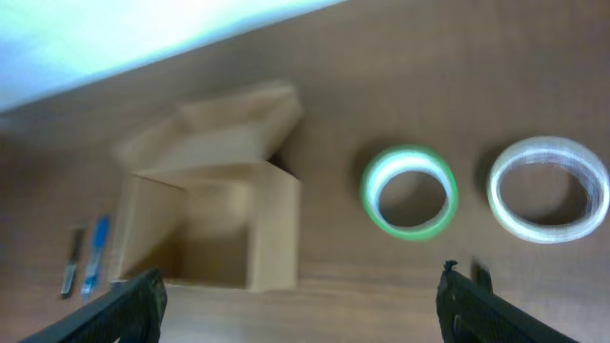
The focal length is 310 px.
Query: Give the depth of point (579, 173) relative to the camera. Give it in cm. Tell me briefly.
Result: It's roughly 29.4 centimetres from the lens.
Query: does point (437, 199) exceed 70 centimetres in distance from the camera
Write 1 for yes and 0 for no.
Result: 0
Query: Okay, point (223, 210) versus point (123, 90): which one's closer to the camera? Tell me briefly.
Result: That's point (223, 210).
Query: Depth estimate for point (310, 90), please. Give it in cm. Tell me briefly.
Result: 43.8 centimetres or so.
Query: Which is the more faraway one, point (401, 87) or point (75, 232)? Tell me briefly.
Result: Point (75, 232), I'd say.
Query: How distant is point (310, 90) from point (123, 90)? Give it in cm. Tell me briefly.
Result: Around 40.4 centimetres, point to point.
